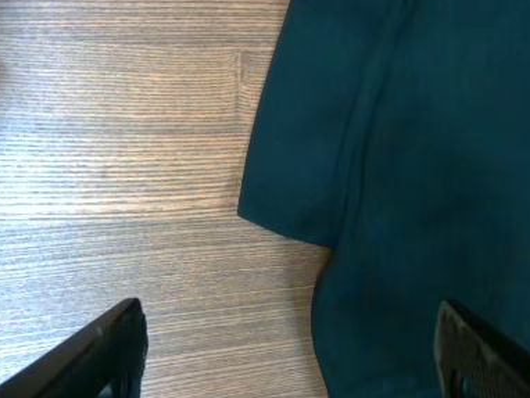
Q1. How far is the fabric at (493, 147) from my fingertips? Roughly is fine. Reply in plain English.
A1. Right now, the fabric at (493, 147) is 27 cm from the gripper tips.

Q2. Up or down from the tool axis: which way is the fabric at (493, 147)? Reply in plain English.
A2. In the gripper's own frame, the vertical direction toward the fabric at (493, 147) is down.

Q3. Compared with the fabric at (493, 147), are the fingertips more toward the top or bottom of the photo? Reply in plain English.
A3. The fingertips are closer to the bottom edge than the fabric at (493, 147).

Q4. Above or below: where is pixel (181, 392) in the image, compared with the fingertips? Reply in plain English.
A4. Pixel (181, 392) appears below the fingertips in the image.

